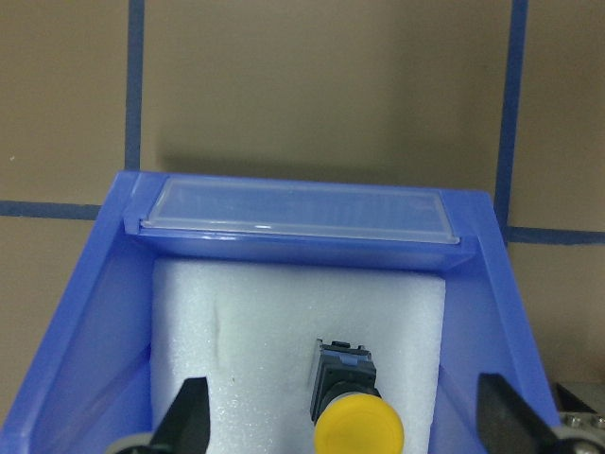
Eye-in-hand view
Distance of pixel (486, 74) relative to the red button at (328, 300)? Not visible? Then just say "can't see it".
can't see it
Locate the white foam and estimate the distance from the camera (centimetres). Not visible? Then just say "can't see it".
(284, 313), 25.8 cm
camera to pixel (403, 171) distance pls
27.9 cm
